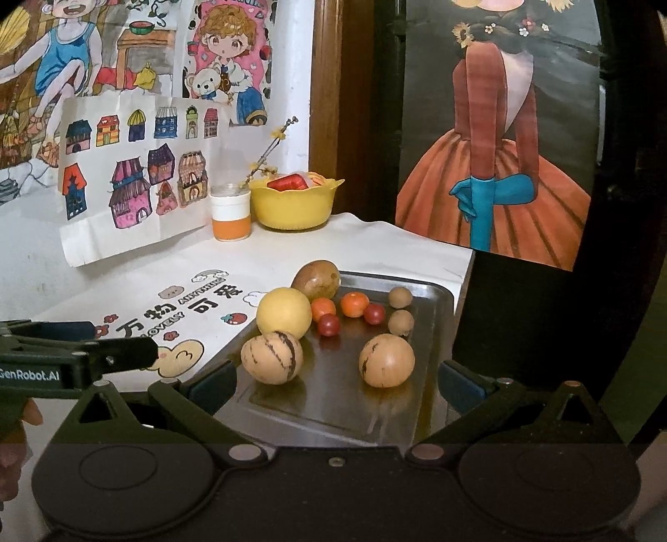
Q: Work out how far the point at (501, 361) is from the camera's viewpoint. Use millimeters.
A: ~985 mm
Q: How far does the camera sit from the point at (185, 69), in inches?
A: ~16 in
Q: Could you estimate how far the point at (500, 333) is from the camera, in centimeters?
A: ~95 cm
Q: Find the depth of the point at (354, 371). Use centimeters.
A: ~28 cm
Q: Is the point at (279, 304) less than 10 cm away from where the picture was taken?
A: no
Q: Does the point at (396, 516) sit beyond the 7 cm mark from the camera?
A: no
